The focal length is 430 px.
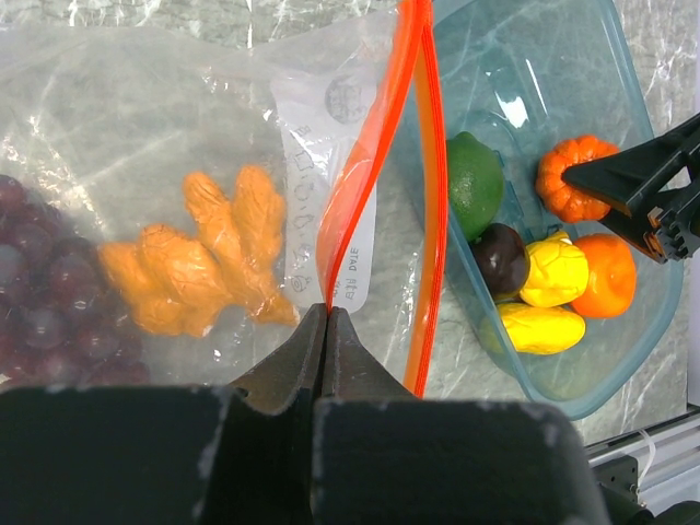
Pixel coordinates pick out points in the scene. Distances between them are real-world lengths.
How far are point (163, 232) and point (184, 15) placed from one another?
0.156 meters

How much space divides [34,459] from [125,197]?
0.920 ft

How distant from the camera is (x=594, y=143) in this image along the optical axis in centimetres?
39.5

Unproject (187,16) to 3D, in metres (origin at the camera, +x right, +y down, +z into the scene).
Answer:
(-0.109, -0.169, 0.288)

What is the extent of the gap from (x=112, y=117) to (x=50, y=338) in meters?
0.141

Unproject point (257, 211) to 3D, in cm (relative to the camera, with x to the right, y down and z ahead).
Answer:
(-5.0, -2.9, 23.5)

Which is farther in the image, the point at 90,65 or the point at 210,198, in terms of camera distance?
the point at 90,65

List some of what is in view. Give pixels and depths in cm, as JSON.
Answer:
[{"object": "orange-red zipper", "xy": [372, 164], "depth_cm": 14.7}, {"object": "green avocado", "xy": [474, 181], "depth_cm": 32.3}]

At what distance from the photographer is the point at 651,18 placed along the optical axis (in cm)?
51.9

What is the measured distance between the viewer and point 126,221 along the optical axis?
0.907 feet

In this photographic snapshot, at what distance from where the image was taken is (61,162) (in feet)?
0.853

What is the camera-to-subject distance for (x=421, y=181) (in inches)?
14.82

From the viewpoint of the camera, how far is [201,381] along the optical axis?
29.7cm

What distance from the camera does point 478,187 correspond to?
12.83 inches

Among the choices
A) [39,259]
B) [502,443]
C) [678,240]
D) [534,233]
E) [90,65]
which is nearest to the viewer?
[502,443]

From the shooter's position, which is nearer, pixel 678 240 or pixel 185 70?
pixel 185 70

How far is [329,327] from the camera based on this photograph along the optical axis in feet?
0.401
